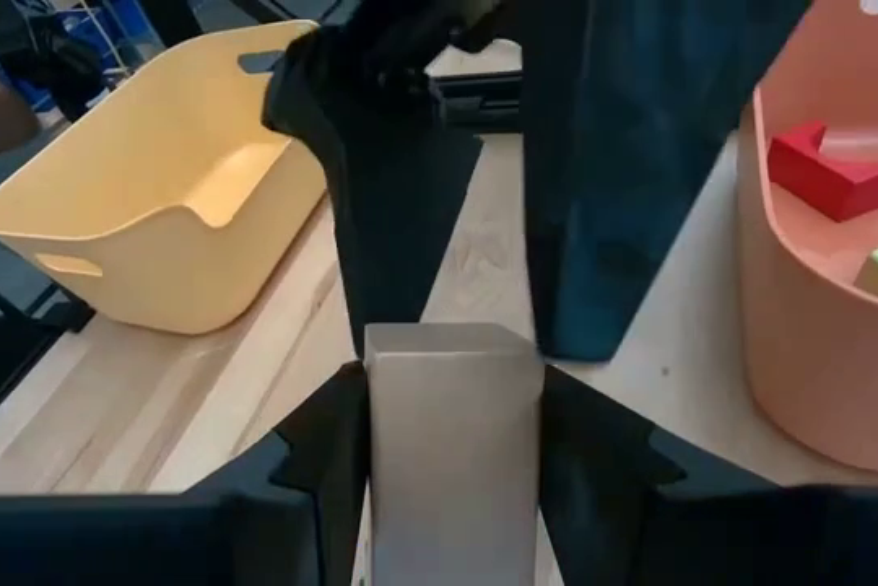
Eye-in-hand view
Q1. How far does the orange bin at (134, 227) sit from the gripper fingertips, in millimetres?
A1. 259 mm

